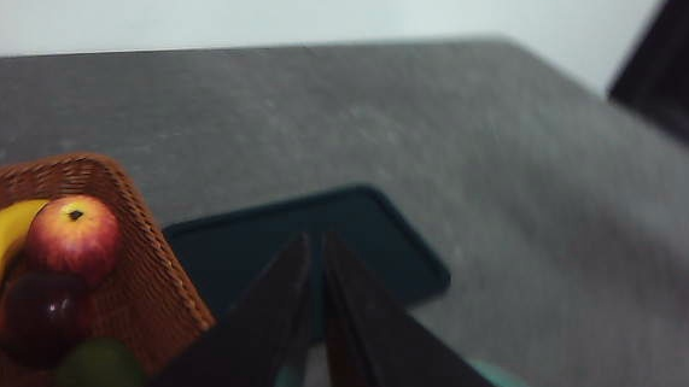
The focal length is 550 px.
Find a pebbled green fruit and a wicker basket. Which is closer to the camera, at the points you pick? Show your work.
Pebbled green fruit: pixel (99, 369), depth ≈ 34.6 cm
Wicker basket: pixel (151, 308), depth ≈ 45.2 cm
Comparison: 34.6 < 45.2
Closer: pebbled green fruit
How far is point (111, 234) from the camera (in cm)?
44.3
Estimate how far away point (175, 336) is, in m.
0.428
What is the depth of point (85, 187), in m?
0.522
